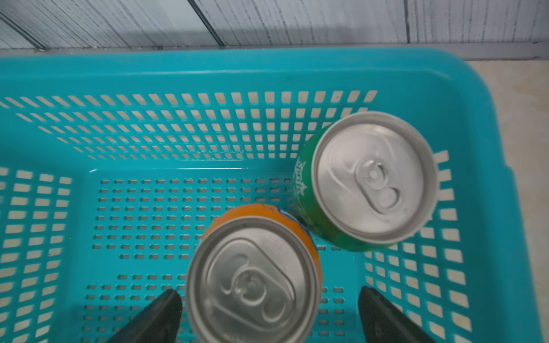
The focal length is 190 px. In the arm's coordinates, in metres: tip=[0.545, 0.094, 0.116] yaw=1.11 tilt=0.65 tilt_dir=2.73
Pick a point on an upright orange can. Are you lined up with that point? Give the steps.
Upright orange can: pixel (252, 276)
Going straight down, the gripper lands at: (271, 292)
Error right in the picture ≈ -0.008 m
Error up in the picture ≈ 0.011 m
Picture right, in the arm's axes = (cos(yaw), sin(yaw)) = (cos(1.11), sin(1.11)) = (0.445, 0.896)
Picture up, in the arm's axes = (-sin(yaw), cos(yaw)) = (-0.896, 0.445)
Move = error right * picture right + error up * picture up = -0.008 * (0.445, 0.896) + 0.011 * (-0.896, 0.445) = (-0.013, -0.002) m
Target = tip + move = (0.545, 0.094) + (-0.013, -0.002) = (0.532, 0.092) m
Length of the move = sqrt((-0.013)^2 + (-0.002)^2) = 0.013 m
Lined up (within 0.02 m)? 0.013 < 0.02, so yes
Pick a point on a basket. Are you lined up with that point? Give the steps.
Basket: pixel (237, 68)
Going straight down, the gripper lands at: (271, 292)
Error right in the picture ≈ -0.021 m
Error up in the picture ≈ 0.115 m
Picture right, in the arm's axes = (cos(yaw), sin(yaw)) = (cos(1.11), sin(1.11)) = (0.445, 0.896)
Picture up, in the arm's axes = (-sin(yaw), cos(yaw)) = (-0.896, 0.445)
Move = error right * picture right + error up * picture up = -0.021 * (0.445, 0.896) + 0.115 * (-0.896, 0.445) = (-0.112, 0.032) m
Target = tip + move = (0.545, 0.094) + (-0.112, 0.032) = (0.433, 0.126) m
Length of the move = sqrt((-0.112)^2 + 0.032^2) = 0.116 m
Lined up (within 0.02 m)? 0.116 >= 0.02, so no
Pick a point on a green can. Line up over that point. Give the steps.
Green can: pixel (368, 178)
Going straight down, the gripper lands at: (271, 292)
Error right in the picture ≈ 0.042 m
Error up in the picture ≈ 0.050 m
Picture right, in the arm's axes = (cos(yaw), sin(yaw)) = (cos(1.11), sin(1.11)) = (0.445, 0.896)
Picture up, in the arm's axes = (-sin(yaw), cos(yaw)) = (-0.896, 0.445)
Move = error right * picture right + error up * picture up = 0.042 * (0.445, 0.896) + 0.050 * (-0.896, 0.445) = (-0.026, 0.060) m
Target = tip + move = (0.545, 0.094) + (-0.026, 0.060) = (0.519, 0.154) m
Length of the move = sqrt((-0.026)^2 + 0.060^2) = 0.065 m
Lined up before moving (within 0.02 m)? 0.065 >= 0.02, so no
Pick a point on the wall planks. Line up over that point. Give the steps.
Wall planks: pixel (296, 21)
Going straight down, the gripper lands at: (271, 292)
Error right in the picture ≈ 0.021 m
Error up in the picture ≈ 0.223 m
Picture right, in the arm's axes = (cos(yaw), sin(yaw)) = (cos(1.11), sin(1.11)) = (0.445, 0.896)
Picture up, in the arm's axes = (-sin(yaw), cos(yaw)) = (-0.896, 0.445)
Move = error right * picture right + error up * picture up = 0.021 * (0.445, 0.896) + 0.223 * (-0.896, 0.445) = (-0.190, 0.118) m
Target = tip + move = (0.545, 0.094) + (-0.190, 0.118) = (0.355, 0.212) m
Length of the move = sqrt((-0.190)^2 + 0.118^2) = 0.224 m
Lined up before moving (within 0.02 m)? 0.224 >= 0.02, so no
